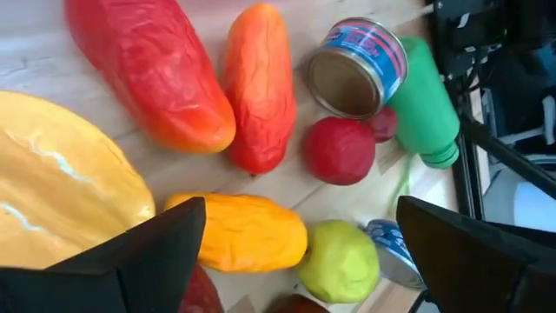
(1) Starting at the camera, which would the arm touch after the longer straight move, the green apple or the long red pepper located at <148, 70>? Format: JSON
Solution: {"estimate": "the green apple"}
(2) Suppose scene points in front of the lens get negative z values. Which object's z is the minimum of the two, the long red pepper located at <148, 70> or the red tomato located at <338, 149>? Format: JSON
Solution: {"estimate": "the red tomato"}
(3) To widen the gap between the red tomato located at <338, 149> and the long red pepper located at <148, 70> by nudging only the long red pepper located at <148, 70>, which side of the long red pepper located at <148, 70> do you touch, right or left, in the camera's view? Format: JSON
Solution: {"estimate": "right"}
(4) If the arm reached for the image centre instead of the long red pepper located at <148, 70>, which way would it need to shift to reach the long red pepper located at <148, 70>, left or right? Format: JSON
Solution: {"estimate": "left"}
